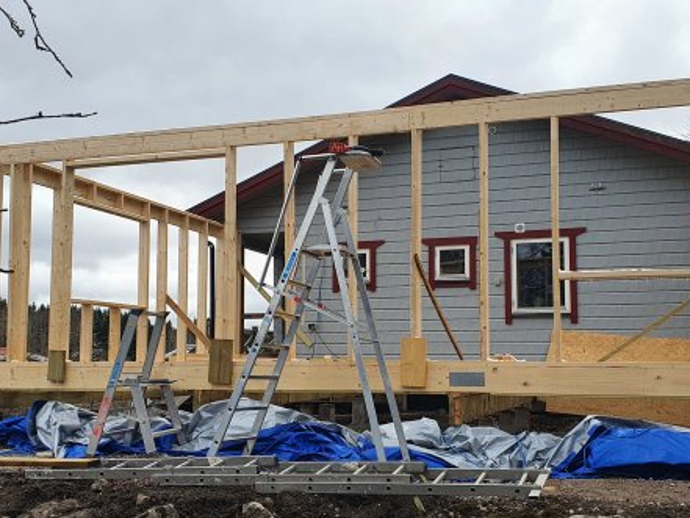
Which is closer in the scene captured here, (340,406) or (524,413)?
(524,413)

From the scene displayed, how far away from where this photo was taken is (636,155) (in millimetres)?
12123

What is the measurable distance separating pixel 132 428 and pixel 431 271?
5357 millimetres

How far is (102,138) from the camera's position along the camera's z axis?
29.7ft

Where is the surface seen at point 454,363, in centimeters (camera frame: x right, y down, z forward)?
(94, 90, 774)

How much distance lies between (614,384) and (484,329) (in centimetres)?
115

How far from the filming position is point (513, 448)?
27.3 feet

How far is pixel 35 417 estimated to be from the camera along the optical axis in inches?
376

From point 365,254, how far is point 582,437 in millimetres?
5864

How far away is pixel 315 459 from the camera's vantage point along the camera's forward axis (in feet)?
26.9

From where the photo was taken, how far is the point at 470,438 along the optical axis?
8.36 m

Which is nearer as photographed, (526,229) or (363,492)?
(363,492)

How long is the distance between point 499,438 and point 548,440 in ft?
1.51

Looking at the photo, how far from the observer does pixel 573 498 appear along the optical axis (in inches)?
253

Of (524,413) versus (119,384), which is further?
(524,413)

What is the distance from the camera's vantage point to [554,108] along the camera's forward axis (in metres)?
7.71

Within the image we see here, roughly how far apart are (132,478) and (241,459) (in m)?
0.80

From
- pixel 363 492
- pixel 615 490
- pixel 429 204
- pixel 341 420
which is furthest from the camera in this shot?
pixel 429 204

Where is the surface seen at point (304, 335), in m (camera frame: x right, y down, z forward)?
(-0.55, 1.04, 12.24)

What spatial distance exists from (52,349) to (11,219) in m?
1.49

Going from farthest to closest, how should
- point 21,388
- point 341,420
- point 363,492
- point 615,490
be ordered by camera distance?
point 341,420
point 21,388
point 615,490
point 363,492

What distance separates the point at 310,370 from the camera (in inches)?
318

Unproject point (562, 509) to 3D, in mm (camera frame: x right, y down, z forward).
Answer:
(1476, 1700, 6113)
